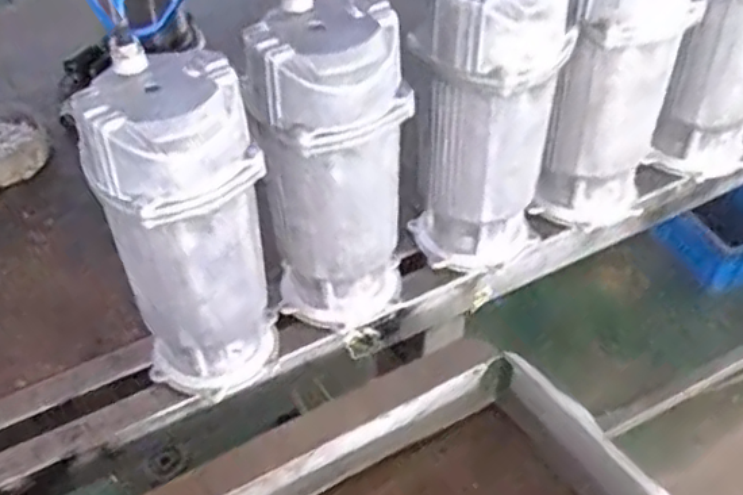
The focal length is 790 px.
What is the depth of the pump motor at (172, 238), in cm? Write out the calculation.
Endpoints: (129, 40), (239, 388)
Actual size ~ 31.8 cm
Size in pixels = sqrt((239 - 129)**2 + (388 - 40)**2) = 365 px
Depth = focal length * actual size / size in pixels = 790 * 31.8 / 365 = 68.8 cm
